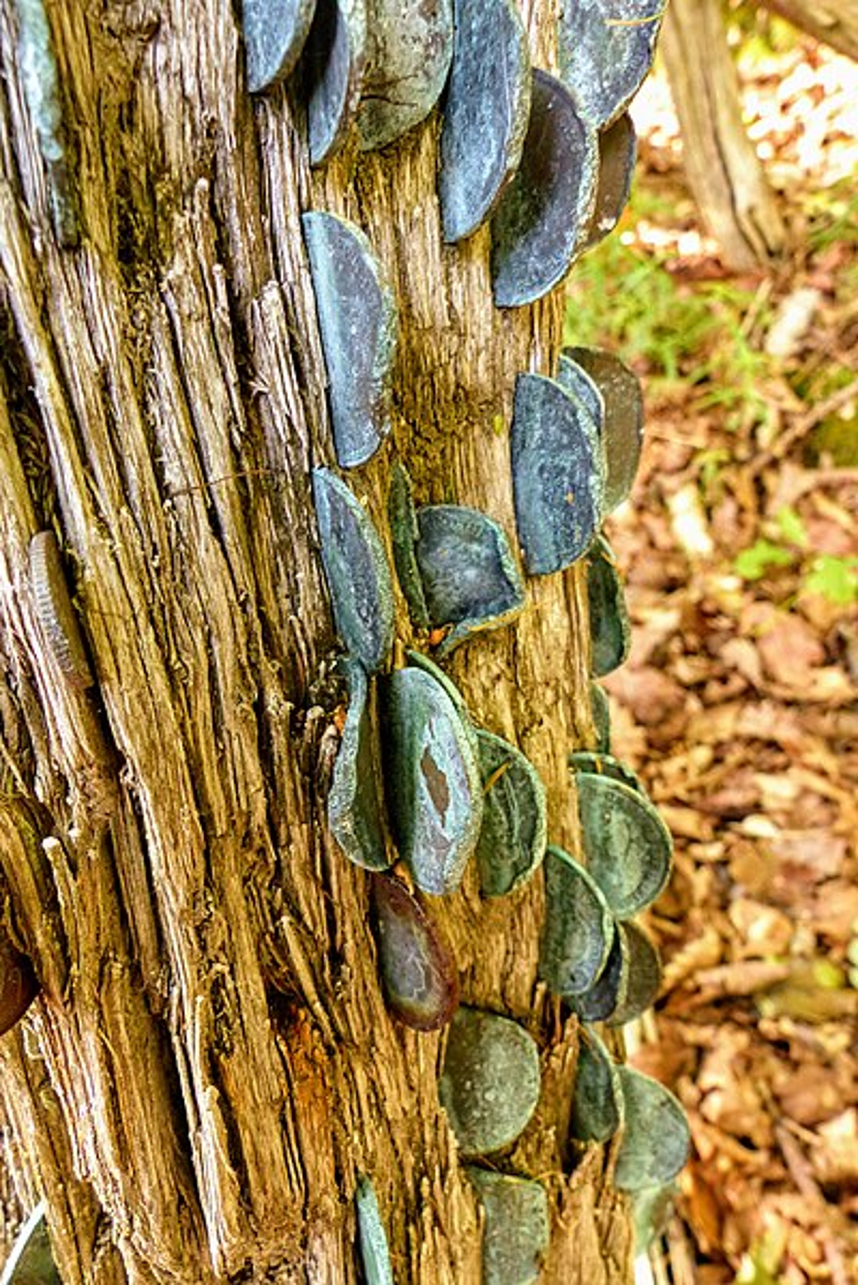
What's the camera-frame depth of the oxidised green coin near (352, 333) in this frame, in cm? About 17.2 cm.
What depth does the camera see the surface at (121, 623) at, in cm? About 17.0 cm.
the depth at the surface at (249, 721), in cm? About 18.2 cm.
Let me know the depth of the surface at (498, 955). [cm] About 21.5 cm.
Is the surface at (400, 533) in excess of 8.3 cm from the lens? Yep.
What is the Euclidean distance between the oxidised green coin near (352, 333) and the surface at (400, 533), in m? About 0.025 m.
